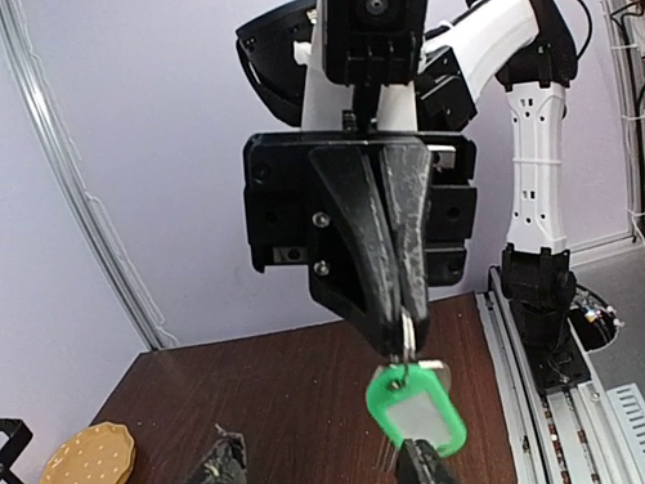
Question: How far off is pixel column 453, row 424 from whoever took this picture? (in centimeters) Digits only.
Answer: 11.6

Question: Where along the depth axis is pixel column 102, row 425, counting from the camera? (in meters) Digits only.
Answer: 0.626

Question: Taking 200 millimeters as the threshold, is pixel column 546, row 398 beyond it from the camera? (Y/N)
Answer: Y

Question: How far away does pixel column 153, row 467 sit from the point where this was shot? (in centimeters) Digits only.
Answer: 54.2

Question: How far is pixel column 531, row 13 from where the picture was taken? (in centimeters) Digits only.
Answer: 35.8

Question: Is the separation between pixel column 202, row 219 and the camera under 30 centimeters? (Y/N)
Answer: N

